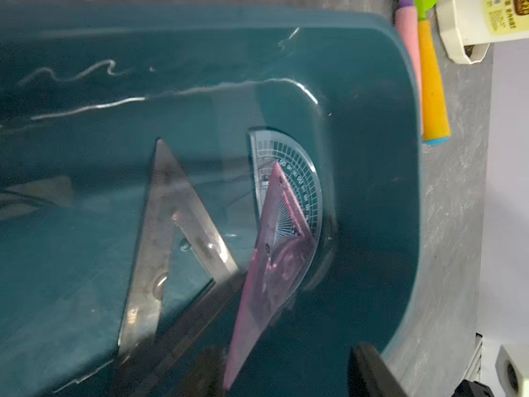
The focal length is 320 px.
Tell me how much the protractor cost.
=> I can't tell the protractor's price from a photo.
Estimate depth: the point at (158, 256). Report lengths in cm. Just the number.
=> 14.0
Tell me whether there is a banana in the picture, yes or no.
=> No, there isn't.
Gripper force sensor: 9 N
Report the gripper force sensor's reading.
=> 9 N
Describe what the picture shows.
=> A teal plastic bin holds a clear set square, a pink set square and a protractor, with some colourful items on the grey surface beside it.
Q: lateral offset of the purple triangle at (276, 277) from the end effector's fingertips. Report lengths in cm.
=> left 0.2
